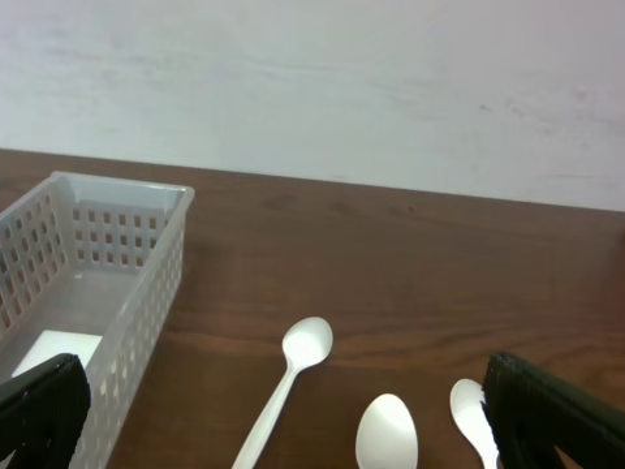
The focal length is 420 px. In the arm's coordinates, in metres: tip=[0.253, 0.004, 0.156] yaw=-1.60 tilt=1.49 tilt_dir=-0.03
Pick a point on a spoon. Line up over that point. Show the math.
Spoon: pixel (287, 383)
Where the gripper would land: below the image
Offset right in the image ≈ 0.018 m
Offset up in the image ≈ 0.146 m
Image right, in the arm's axes = (cos(yaw), sin(yaw)) = (cos(-1.60), sin(-1.60)) = (-0.029, -1.000)
Image up, in the arm's axes = (-sin(yaw), cos(yaw)) = (1.000, -0.029)
Move = offset right · image right + offset up · image up = 0.018 · (-0.029, -1.000) + 0.146 · (1.000, -0.029) = (0.145, -0.022) m
Goal = tip + move = (0.253, 0.004) + (0.145, -0.022) = (0.398, -0.018) m
Distance to move = √(0.145² + (-0.022)²) = 0.147 m
Already lined up (within 0.02 m)? 0.147 ≥ 0.02, so no
